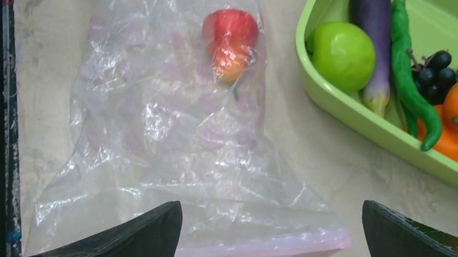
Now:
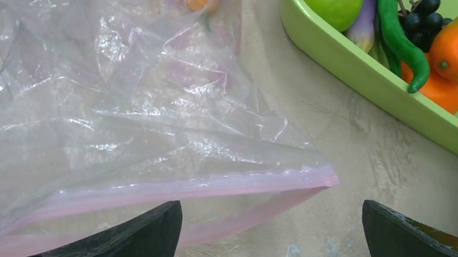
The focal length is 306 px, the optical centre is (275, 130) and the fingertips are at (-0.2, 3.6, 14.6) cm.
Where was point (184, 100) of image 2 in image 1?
[214, 171]
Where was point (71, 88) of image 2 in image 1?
[124, 164]
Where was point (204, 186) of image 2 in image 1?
[231, 250]
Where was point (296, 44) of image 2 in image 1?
[316, 102]
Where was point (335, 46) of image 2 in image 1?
[349, 109]
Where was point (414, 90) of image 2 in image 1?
[427, 149]
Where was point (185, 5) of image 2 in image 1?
[216, 81]
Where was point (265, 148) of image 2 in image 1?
[284, 213]
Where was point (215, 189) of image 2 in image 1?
[240, 253]
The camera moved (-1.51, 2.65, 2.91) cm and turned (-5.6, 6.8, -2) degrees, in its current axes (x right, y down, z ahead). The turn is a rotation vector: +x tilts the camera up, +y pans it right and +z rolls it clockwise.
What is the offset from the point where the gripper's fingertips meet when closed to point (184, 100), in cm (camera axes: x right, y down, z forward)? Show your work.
Match in image 1: (214, 171)
Lens distortion: small
Corrected for the turn = (214, 171) rotated by (5.6, -6.8, 2) degrees = (175, 139)
Parallax in y = 139 - 100 = 39 px
Pixels from centre = 139 - 130 = 9 px
Depth = (focal length * move down - pixels from centre * move ahead) / parallax = (306 * 2.65 - 9 * 2.91) / 39 = (810.9 - 26.19) / 39 = 784.71 / 39 = 20.1 cm
Right of the camera = (x - centre x) * depth / focal length = (184 - 275) * 20.1 / 306 = -6.0 cm
Down from the camera = (y - centre y) * depth / focal length = (100 - 130) * 20.1 / 306 = -2.0 cm
Offset = (right, down, depth) - fingertips = (-6.0, -2.0, 20.1) - (-0.2, 3.6, 14.6) = (-5.8, -5.6, 5.5) cm
Between the fingers? no
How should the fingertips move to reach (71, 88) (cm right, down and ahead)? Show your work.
Match in image 1: (124, 164)
Lens distortion: small
Corrected for the turn = (124, 164) rotated by (5.6, -6.8, 2) degrees = (76, 129)
Parallax in y = 129 - 88 = 41 px
Pixels from centre = 129 - 130 = -1 px
Depth = (focal length * move down - pixels from centre * move ahead) / parallax = (306 * 2.65 - (-1) * 2.91) / 41 = (810.9 - (-2.91)) / 41 = 813.81 / 41 = 19.8 cm
Right of the camera: about -13.4 cm
Down from the camera: about -2.7 cm
Offset = (right, down, depth) - fingertips = (-13.4, -2.7, 19.8) - (-0.2, 3.6, 14.6) = (-13.2, -6.3, 5.2) cm
Between the fingers? no
